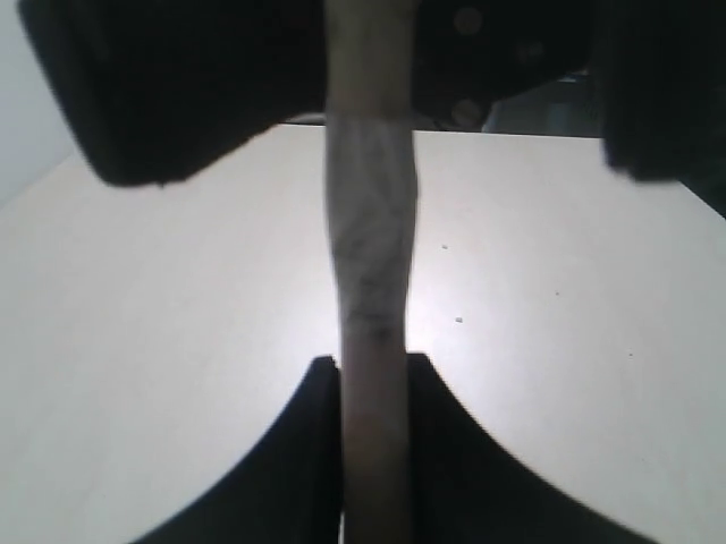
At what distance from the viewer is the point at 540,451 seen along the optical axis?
0.973ft

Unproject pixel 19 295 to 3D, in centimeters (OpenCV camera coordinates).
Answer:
(-23.4, 3.3, 38.7)

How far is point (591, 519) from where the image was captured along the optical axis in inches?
2.40

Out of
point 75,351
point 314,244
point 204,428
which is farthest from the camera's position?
point 314,244

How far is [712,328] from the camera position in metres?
0.402

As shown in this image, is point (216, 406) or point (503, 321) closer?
point (216, 406)

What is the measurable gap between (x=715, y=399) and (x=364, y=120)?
1.151 ft

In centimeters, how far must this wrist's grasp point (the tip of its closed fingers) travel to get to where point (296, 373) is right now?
22.5

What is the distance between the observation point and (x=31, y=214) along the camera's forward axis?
0.488 meters

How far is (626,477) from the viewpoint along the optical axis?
0.285m

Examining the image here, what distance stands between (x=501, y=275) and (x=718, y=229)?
0.838ft

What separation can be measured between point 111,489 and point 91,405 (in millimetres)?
59

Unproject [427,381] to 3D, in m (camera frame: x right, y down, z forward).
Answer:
(0.012, 0.024, 0.101)

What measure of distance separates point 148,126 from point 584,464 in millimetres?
291

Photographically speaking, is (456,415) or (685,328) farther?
(685,328)

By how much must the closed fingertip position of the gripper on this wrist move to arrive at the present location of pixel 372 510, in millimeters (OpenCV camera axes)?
(0, 10, -29)

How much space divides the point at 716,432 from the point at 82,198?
1.709 feet

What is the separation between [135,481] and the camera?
0.268 m

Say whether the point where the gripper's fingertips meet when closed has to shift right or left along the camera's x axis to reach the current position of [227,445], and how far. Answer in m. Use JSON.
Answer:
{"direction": "left", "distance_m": 0.070}

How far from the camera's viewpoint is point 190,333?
36.2 centimetres

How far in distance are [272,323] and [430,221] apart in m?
0.209

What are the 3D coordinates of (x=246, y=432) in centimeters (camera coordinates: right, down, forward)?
(-6.0, 9.8, 29.6)

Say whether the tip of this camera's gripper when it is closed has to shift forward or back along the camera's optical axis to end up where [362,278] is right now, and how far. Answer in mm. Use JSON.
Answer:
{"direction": "back", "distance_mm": 34}

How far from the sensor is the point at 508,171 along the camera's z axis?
2.132ft

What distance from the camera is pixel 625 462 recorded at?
29.3 cm

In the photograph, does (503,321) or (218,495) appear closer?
(218,495)

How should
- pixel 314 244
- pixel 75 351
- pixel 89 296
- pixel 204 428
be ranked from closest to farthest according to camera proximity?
pixel 204 428 < pixel 75 351 < pixel 89 296 < pixel 314 244
